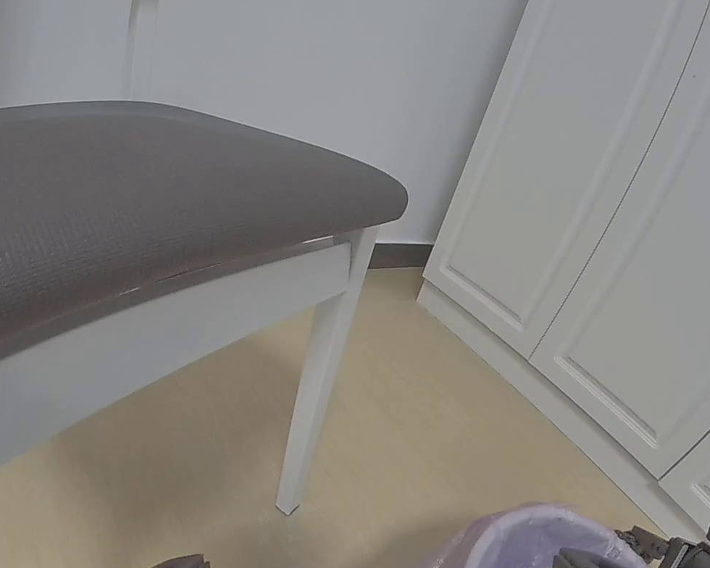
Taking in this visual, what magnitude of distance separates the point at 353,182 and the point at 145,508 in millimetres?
461

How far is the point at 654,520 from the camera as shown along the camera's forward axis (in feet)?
1.80

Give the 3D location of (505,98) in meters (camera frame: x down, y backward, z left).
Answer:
(-0.451, -0.837, -0.344)

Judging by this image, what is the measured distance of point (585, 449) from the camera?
69.8cm

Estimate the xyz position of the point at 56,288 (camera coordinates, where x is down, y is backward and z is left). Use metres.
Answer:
(-0.003, -0.084, 0.077)

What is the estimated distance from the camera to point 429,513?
0.49 metres

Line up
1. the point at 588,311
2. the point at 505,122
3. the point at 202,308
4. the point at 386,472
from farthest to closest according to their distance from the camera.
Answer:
1. the point at 505,122
2. the point at 588,311
3. the point at 386,472
4. the point at 202,308

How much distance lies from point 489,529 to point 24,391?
30.5 cm

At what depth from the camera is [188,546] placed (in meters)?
0.36

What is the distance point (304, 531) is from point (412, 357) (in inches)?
19.88

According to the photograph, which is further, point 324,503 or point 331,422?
point 331,422

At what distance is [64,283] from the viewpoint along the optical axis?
86mm

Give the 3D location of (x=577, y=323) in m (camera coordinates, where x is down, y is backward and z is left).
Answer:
(0.066, -0.721, -0.471)

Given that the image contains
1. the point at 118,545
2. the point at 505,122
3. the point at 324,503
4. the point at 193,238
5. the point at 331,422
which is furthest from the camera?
the point at 505,122

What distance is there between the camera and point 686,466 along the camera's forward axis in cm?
50.8

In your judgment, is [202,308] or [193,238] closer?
[193,238]

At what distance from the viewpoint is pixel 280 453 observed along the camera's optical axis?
527 millimetres

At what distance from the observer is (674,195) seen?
563 millimetres

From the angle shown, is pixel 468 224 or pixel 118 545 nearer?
pixel 118 545

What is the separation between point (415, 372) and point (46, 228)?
2.567ft

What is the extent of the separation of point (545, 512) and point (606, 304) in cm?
55.6

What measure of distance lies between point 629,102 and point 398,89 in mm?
545

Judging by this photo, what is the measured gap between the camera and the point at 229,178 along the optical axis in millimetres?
160
